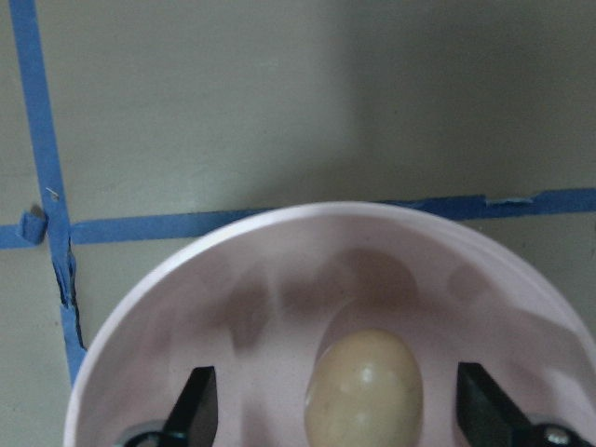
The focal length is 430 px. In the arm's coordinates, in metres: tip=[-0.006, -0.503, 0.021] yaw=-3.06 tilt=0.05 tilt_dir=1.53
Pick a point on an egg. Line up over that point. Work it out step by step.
Egg: pixel (365, 386)
Spot straight below the gripper: (333, 379)
Error right in the image ≈ 0.009 m
Error up in the image ≈ 0.004 m
Image right, in the arm's axes = (cos(yaw), sin(yaw)) = (cos(-3.06), sin(-3.06)) = (-0.997, -0.082)
Image up, in the arm's axes = (-sin(yaw), cos(yaw)) = (0.082, -0.997)
Move = error right · image right + error up · image up = 0.009 · (-0.997, -0.082) + 0.004 · (0.082, -0.997) = (-0.009, -0.005) m
Goal = tip + move = (-0.006, -0.503) + (-0.009, -0.005) = (-0.015, -0.508) m
Distance to move = √((-0.009)² + (-0.005)²) = 0.010 m
Lined up already (within 0.02 m)? 0.010 < 0.02, so yes
